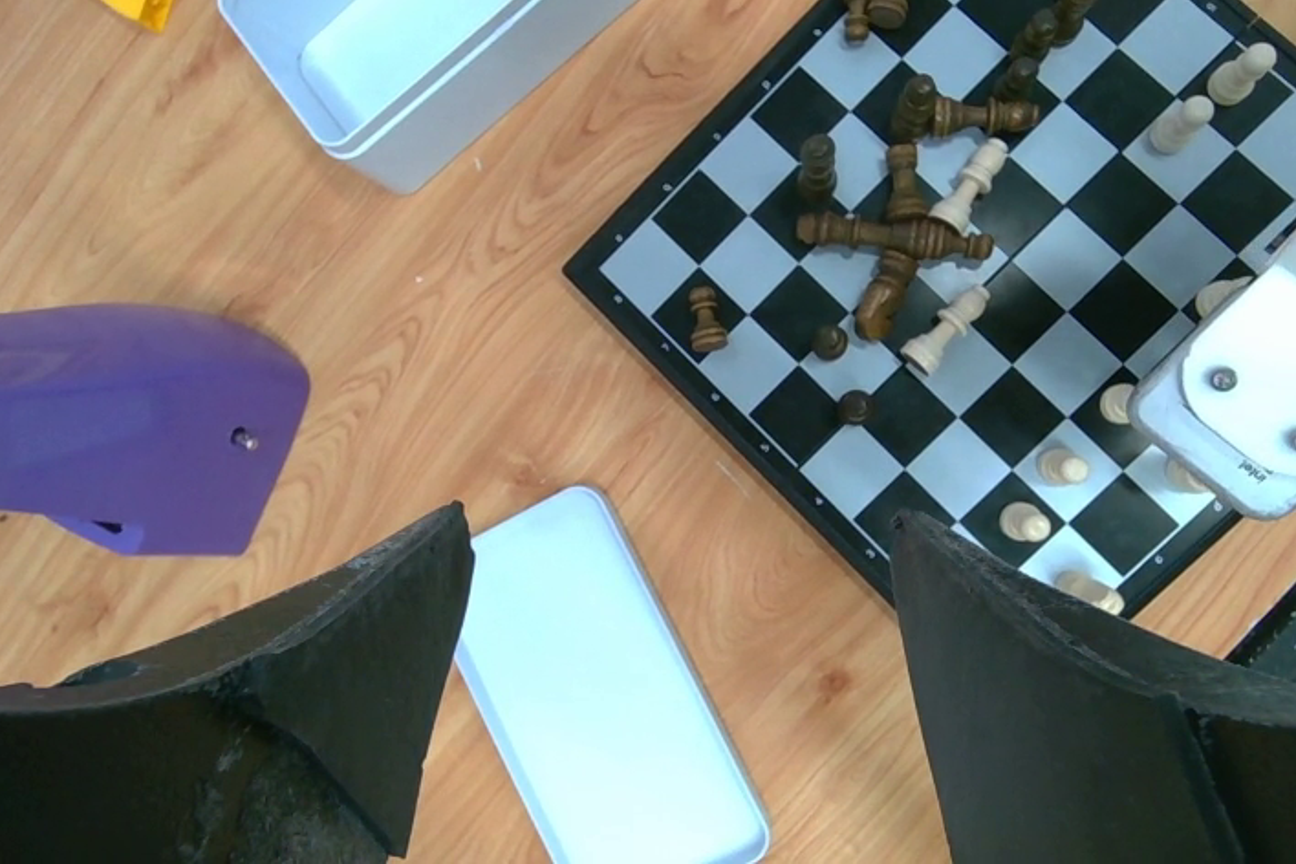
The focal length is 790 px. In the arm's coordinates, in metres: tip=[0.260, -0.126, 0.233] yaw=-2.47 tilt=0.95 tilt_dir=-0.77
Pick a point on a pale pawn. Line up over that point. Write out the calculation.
Pale pawn: at (989, 158)
Spot straight below the gripper: (769, 494)
Error right in the image ≈ 0.093 m
Error up in the image ≈ 0.141 m
Image right, in the arm's axes = (cos(yaw), sin(yaw)) = (cos(-2.47), sin(-2.47)) = (-0.783, -0.622)
Image up, in the arm's axes = (-sin(yaw), cos(yaw)) = (0.622, -0.783)
Move = error right * image right + error up * image up = 0.093 * (-0.783, -0.622) + 0.141 * (0.622, -0.783) = (0.015, -0.168) m
New position = tip + move = (0.260, -0.126) + (0.015, -0.168) = (0.275, -0.294) m
Length of the move = sqrt(0.015^2 + (-0.168)^2) = 0.169 m
Lined up before the move (within 0.02 m)? 0.169 >= 0.02, so no
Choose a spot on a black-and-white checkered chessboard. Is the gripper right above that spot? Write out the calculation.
Black-and-white checkered chessboard: at (1123, 224)
Spot straight below the gripper: (769, 494)
Error right in the image ≈ 0.150 m
Error up in the image ≈ 0.116 m
Image right, in the arm's axes = (cos(yaw), sin(yaw)) = (cos(-2.47), sin(-2.47)) = (-0.783, -0.622)
Image up, in the arm's axes = (-sin(yaw), cos(yaw)) = (0.622, -0.783)
Move = error right * image right + error up * image up = 0.150 * (-0.783, -0.622) + 0.116 * (0.622, -0.783) = (-0.045, -0.184) m
New position = tip + move = (0.260, -0.126) + (-0.045, -0.184) = (0.215, -0.310) m
Length of the move = sqrt((-0.045)^2 + (-0.184)^2) = 0.189 m
Lined up (within 0.02 m)? 0.189 >= 0.02, so no
